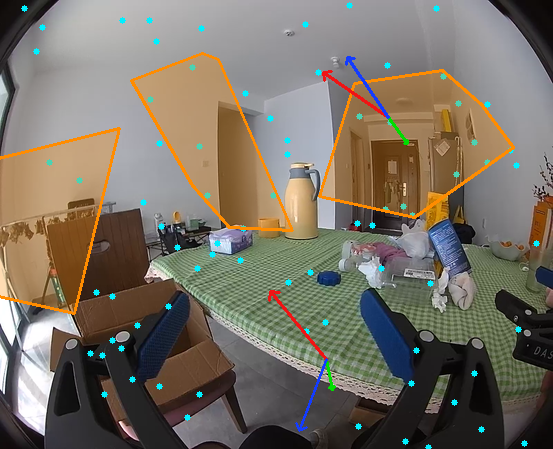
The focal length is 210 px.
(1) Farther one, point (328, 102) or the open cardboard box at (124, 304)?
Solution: point (328, 102)
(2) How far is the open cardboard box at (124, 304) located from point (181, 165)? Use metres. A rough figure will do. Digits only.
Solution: 2.5
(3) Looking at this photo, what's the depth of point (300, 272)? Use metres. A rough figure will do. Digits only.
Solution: 0.5
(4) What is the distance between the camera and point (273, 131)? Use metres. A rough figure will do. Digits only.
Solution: 3.5
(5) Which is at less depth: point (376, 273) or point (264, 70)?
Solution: point (376, 273)
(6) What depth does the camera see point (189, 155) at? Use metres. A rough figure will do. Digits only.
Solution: 2.6
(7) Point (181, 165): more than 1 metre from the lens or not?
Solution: Yes
